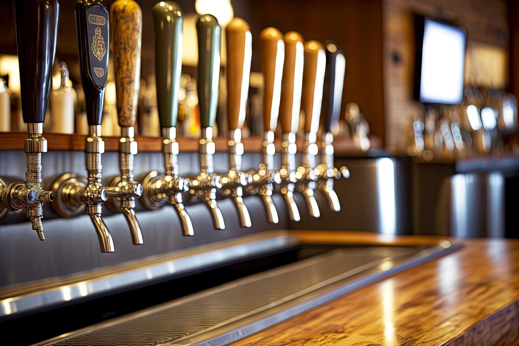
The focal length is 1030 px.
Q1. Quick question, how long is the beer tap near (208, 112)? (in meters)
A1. approx. 0.37 meters

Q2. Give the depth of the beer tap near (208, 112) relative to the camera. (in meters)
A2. approx. 1.80 meters

